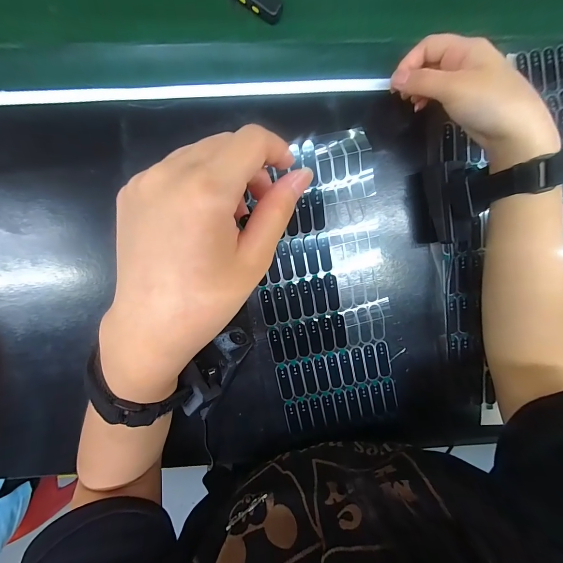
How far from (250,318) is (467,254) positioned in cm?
22.8

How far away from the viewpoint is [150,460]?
0.791ft

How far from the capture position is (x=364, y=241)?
30.8 cm

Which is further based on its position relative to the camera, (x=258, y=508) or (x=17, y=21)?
(x=17, y=21)

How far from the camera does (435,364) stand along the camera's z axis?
0.33m

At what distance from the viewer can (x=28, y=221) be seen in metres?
0.28

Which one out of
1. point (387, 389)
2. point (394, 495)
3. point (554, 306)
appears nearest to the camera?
point (394, 495)

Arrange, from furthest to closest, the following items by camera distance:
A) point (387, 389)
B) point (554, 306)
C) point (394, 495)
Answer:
point (387, 389)
point (554, 306)
point (394, 495)

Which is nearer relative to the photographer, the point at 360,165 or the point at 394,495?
the point at 394,495

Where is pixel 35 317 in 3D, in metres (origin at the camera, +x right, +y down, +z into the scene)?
(-0.242, 0.036, 0.284)

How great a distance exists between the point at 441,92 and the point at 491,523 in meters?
0.29

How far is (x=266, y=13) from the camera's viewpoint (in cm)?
28.6

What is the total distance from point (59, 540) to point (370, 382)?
0.28 metres

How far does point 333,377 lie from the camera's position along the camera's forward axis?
31.7cm

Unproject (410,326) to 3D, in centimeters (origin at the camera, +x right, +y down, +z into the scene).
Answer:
(13.3, 4.9, 32.3)

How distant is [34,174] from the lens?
0.27 m

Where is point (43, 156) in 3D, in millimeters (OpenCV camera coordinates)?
(-217, -112, 272)

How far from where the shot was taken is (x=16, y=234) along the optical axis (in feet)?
0.90

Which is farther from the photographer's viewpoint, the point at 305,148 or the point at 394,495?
the point at 305,148

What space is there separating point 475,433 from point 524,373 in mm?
100

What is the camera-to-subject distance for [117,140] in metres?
0.28

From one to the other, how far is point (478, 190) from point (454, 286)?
0.326 feet

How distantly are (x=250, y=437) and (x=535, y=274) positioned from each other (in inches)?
11.93
